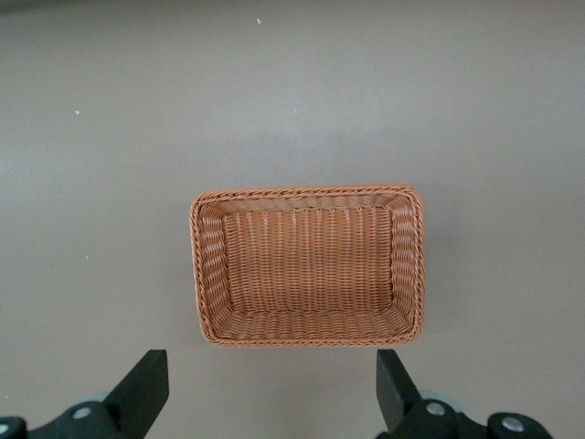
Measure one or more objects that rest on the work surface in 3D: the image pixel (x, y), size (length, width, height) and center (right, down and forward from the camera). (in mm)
brown wicker basket: [324, 265], [336, 238, 64], [24, 69, 553] mm

